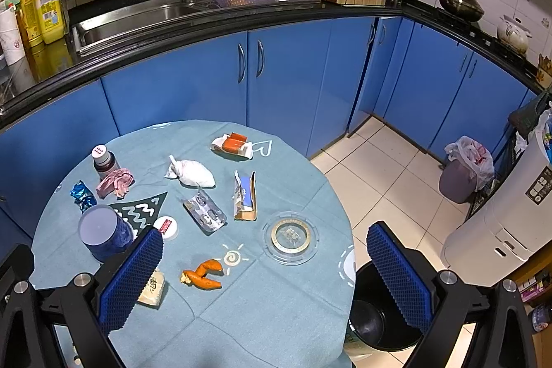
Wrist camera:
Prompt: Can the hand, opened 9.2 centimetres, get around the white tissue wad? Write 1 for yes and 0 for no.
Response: 1

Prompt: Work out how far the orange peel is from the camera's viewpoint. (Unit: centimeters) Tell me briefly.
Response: Somewhere near 30.4 centimetres.

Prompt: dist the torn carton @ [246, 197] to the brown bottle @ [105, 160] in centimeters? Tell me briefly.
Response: Best guess: 25.1 centimetres.

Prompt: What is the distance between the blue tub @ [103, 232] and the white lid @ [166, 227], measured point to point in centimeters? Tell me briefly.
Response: approx 9.7 centimetres

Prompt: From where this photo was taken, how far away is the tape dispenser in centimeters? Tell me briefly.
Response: 45.5 centimetres, roughly.

